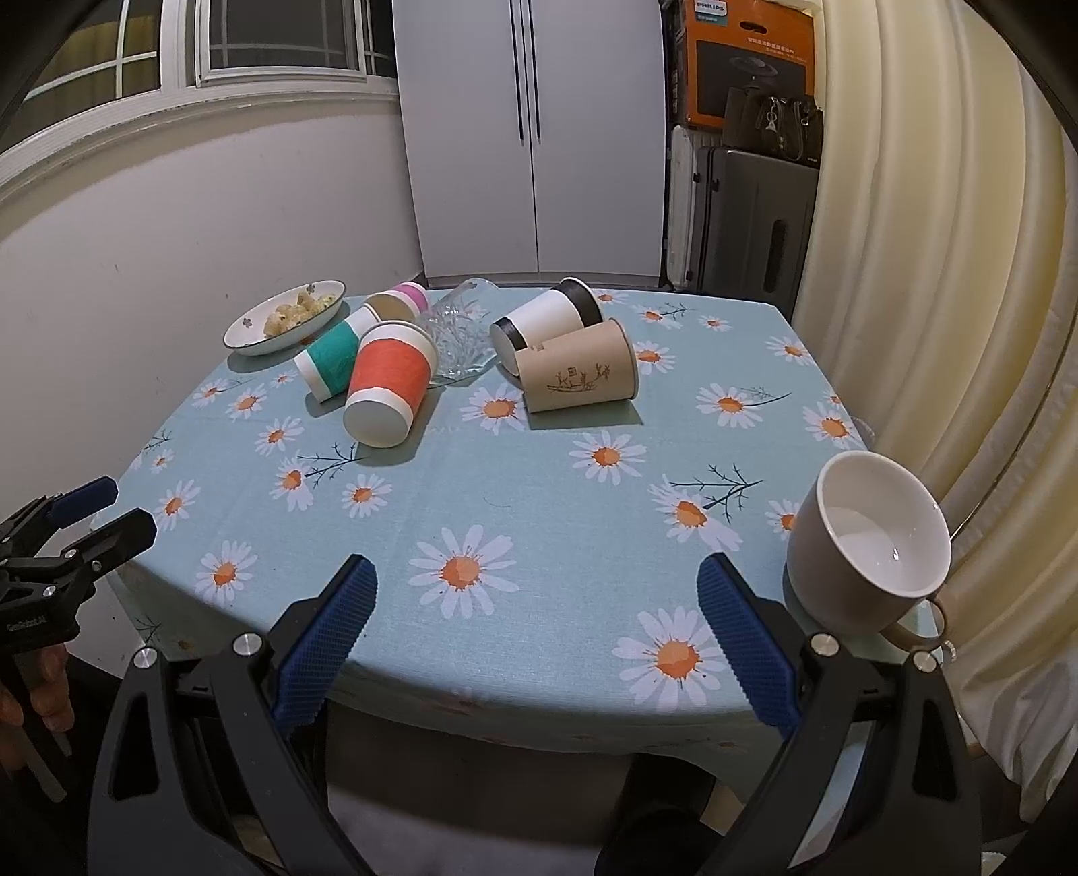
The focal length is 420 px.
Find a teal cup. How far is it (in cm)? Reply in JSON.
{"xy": [331, 359], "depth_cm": 34.7}
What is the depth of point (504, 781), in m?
0.437
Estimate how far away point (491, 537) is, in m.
0.255
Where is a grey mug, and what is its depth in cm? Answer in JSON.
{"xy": [870, 546], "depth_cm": 19.8}
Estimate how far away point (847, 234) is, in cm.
74.6
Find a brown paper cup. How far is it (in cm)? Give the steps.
Location: (580, 376)
Opposite edges: (520, 379), (634, 356)
Apparent span = √((634 − 520)² + (379 − 356)²) = 116 px
True span ≈ 8.8 cm
Depth = focal length × true span / apparent span = 420 × 8.8 / 116 = 31.9 cm
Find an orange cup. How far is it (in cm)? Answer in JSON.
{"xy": [389, 385], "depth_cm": 29.5}
